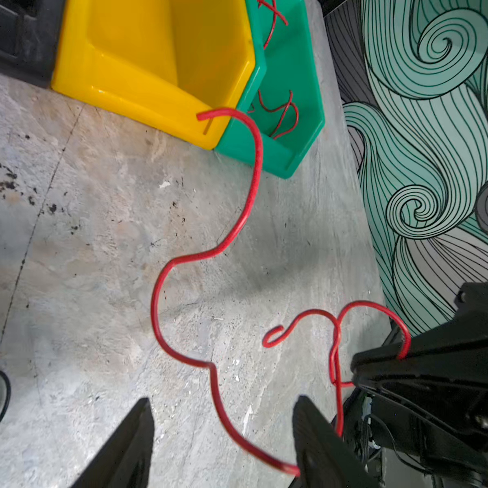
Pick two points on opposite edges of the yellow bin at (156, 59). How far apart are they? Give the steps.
Actual span: about 12.3 cm
Opposite edges: (59, 44), (248, 78)
Span in the image = sqrt((248 - 59)^2 + (78 - 44)^2) = 192 px
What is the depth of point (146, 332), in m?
0.192
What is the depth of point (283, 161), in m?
0.296
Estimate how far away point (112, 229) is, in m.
0.186
